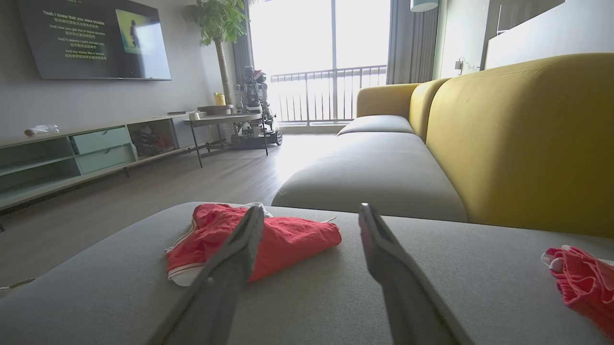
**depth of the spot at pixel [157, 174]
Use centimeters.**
220.8 cm

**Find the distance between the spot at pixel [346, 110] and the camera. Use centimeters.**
363.1 cm

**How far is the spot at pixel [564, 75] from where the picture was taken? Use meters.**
0.414 m

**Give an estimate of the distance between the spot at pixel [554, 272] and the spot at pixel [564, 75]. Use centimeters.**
36.5 cm

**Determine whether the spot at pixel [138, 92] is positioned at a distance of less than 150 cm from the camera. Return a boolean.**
False

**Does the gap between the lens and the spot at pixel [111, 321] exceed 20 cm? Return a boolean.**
True

